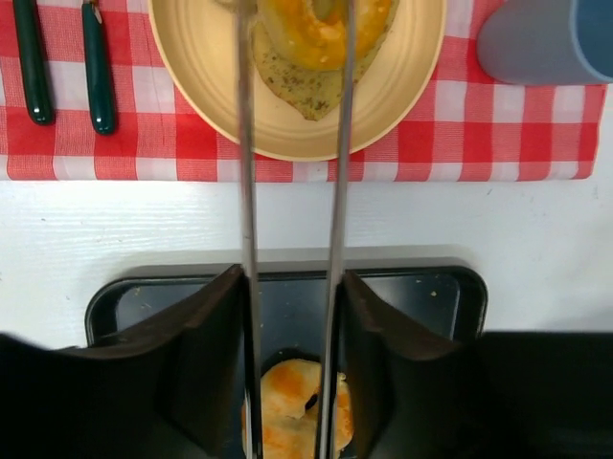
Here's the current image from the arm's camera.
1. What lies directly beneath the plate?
A red and white checkered cloth
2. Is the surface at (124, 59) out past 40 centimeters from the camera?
No
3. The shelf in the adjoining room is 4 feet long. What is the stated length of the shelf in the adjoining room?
4 feet
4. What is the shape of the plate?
Round
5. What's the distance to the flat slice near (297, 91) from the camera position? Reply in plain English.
The camera sees the flat slice near (297, 91) at a depth of 25.2 centimeters.
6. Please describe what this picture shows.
A gripper's two metal fingers extend over a white surface that holds a black tray with a browned, bread-like item and a red and white checkered cloth with a plate of food, green-handled utensils and a grey-blue cup.
